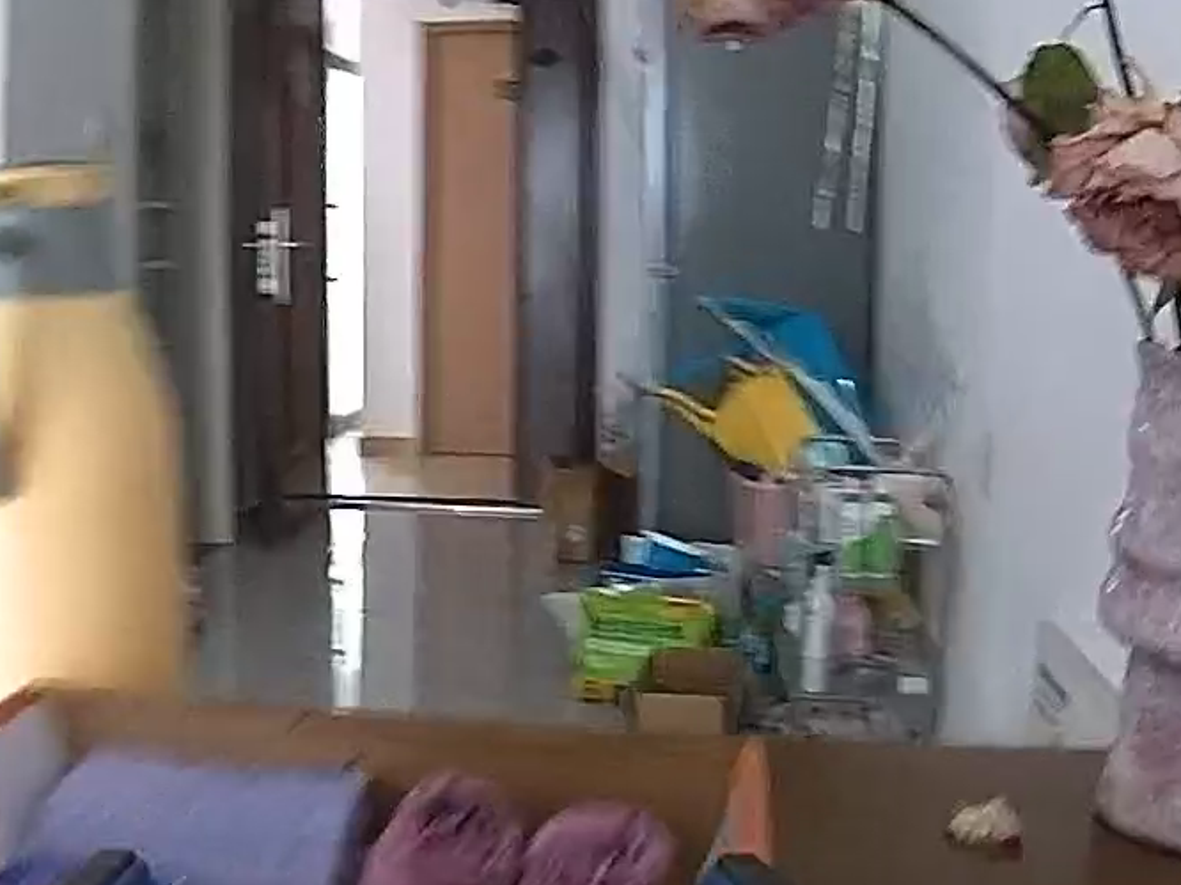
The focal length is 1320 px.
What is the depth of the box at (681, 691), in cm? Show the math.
True span ~ 20.6 cm
Endpoints: (628, 691), (743, 691)
Apparent span = 743 - 628 = 115 px
Distance from the camera = focal length * true span / apparent span = 1320 * 20.6 / 115 = 236.5 cm
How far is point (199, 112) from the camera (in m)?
4.029
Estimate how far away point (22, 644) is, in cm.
59.5
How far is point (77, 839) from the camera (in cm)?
51.3
